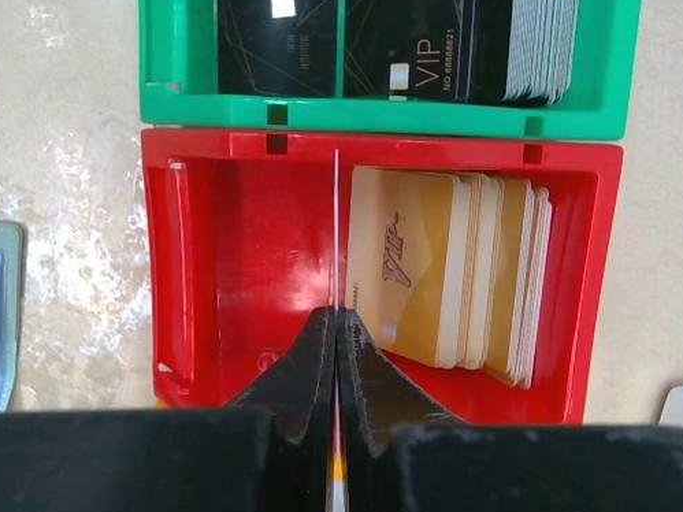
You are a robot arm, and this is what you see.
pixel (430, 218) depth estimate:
234 mm
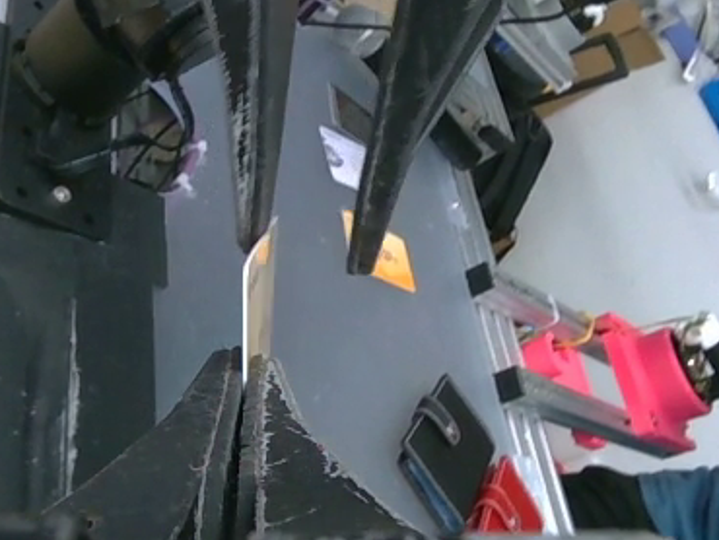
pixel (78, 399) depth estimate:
351 mm
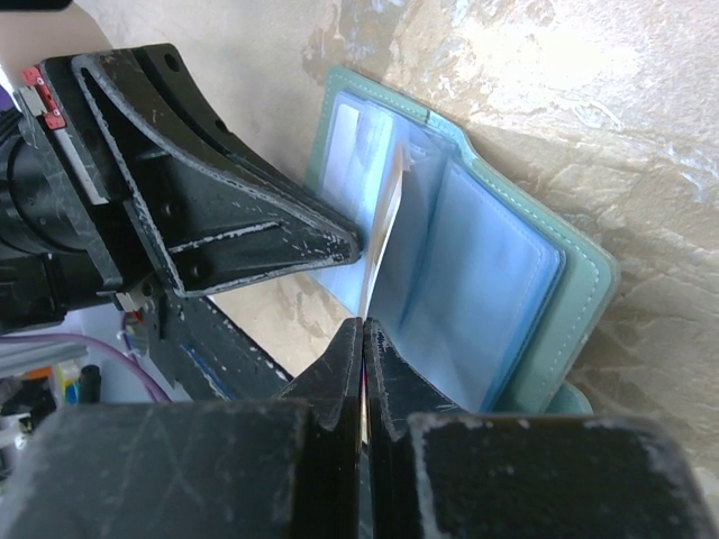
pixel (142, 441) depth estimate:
32 mm
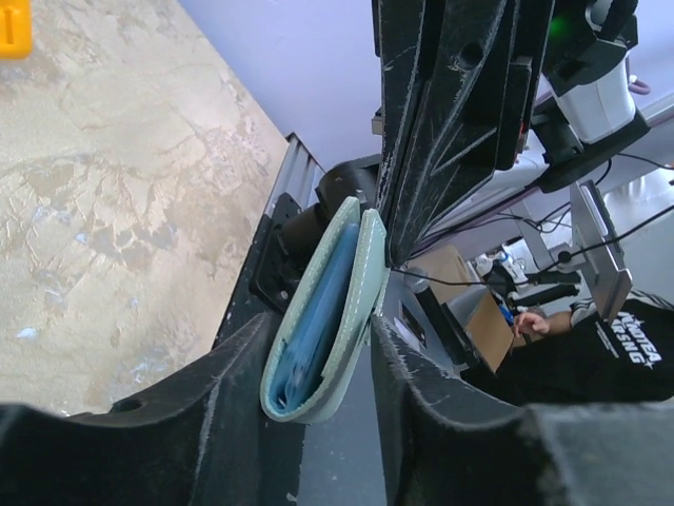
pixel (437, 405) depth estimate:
72 mm
